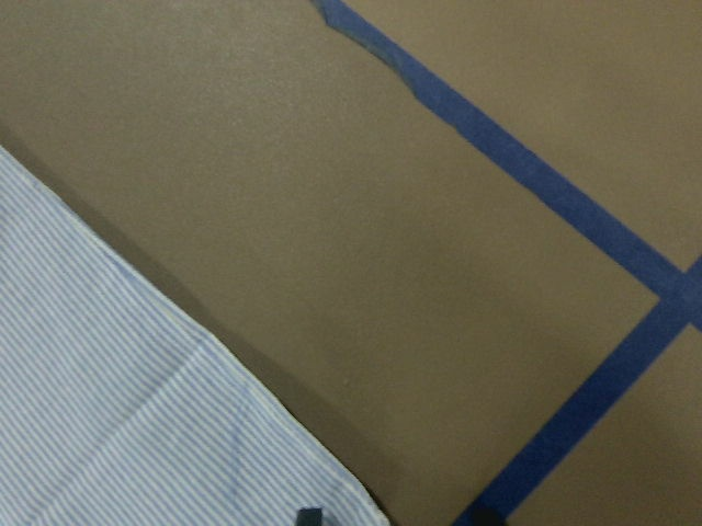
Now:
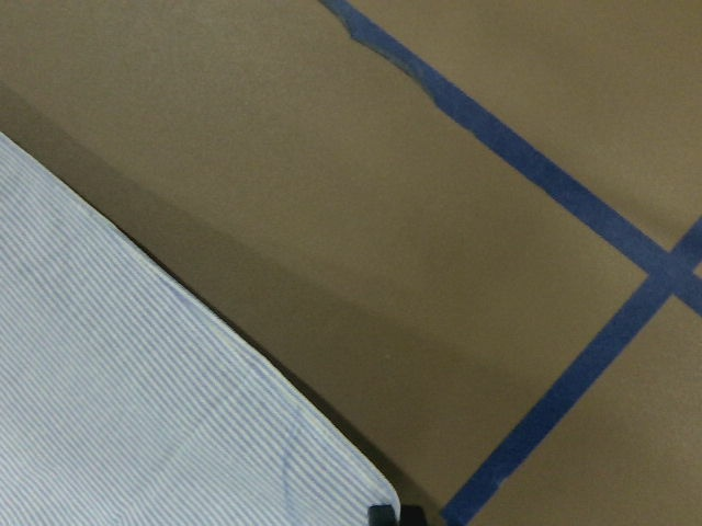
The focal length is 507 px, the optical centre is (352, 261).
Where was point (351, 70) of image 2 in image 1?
[324, 58]
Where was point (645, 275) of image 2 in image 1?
[656, 299]
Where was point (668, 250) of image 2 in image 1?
[683, 270]
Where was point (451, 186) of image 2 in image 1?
[428, 187]
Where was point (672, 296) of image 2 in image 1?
[689, 325]
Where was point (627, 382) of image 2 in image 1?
[634, 429]
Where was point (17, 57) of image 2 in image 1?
out of view
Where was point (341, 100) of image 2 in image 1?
[311, 89]
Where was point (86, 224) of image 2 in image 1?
[25, 214]
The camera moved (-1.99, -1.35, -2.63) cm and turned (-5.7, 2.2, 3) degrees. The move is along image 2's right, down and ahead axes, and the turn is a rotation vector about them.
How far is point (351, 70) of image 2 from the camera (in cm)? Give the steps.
In image 1: (324, 58)
Lens distortion: small
With the camera's turn undone = (324, 58) rotated by (5.7, -2.2, -3) degrees = (290, -2)
Disparity in y = -2 - 70 = -72 px
Pixels from centre = -2 - 261 = -263 px
Depth = (focal length × move down - pixels from centre × move ahead) / disparity = (507 × (-1.35) - (-263) × (-2.63)) / (-72) = (-684.45 - 691.69) / (-72) = -1376.14 / (-72) = 19.1 cm
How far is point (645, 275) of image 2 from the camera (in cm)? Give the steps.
In image 1: (656, 299)
Lens distortion: small
With the camera's turn undone = (656, 299) rotated by (5.7, -2.2, -3) degrees = (630, 233)
Disparity in y = 233 - 275 = -42 px
Pixels from centre = 233 - 261 = -28 px
Depth = (focal length × move down - pixels from centre × move ahead) / disparity = (507 × (-1.35) - (-28) × (-2.63)) / (-42) = (-684.45 - 73.64) / (-42) = -758.09 / (-42) = 18.0 cm
